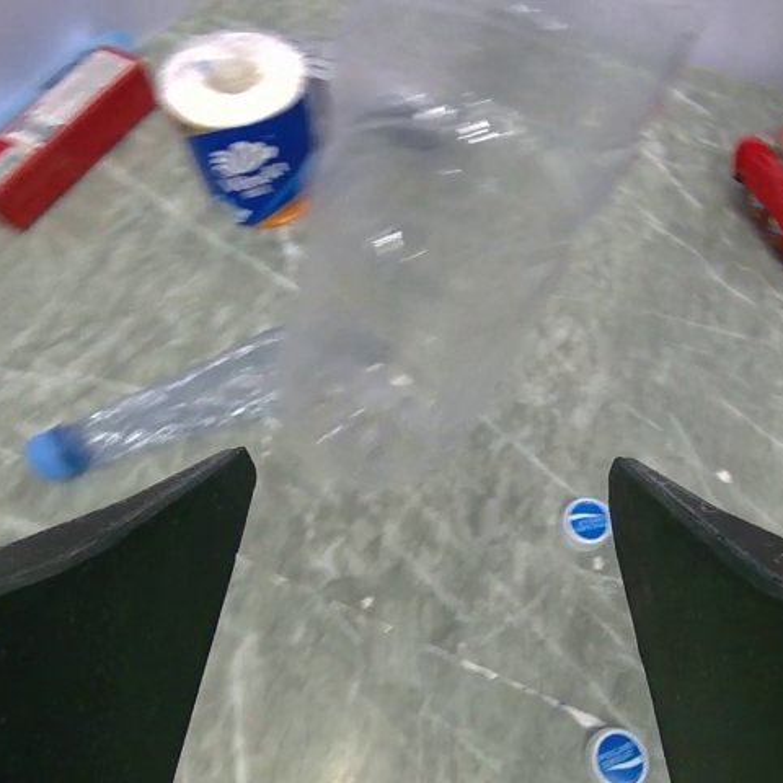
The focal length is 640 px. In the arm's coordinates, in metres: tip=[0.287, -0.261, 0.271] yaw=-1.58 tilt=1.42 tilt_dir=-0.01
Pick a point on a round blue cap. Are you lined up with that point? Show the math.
Round blue cap: pixel (57, 455)
Going straight down, the gripper lands at: (450, 652)
Gap right in the picture ~ -0.245 m
Gap up in the picture ~ 0.105 m
Picture right, in the arm's axes = (cos(yaw), sin(yaw)) = (cos(-1.58), sin(-1.58)) = (-0.009, -1.000)
Picture up, in the arm's axes = (-sin(yaw), cos(yaw)) = (1.000, -0.009)
Move = gap right * picture right + gap up * picture up = -0.245 * (-0.009, -1.000) + 0.105 * (1.000, -0.009) = (0.107, 0.244) m
Goal = tip + move = (0.287, -0.261) + (0.107, 0.244) = (0.394, -0.017) m
Length of the move = sqrt(0.107**2 + 0.244**2) = 0.266 m
Lined up (within 0.02 m)? 0.266 >= 0.02, so no
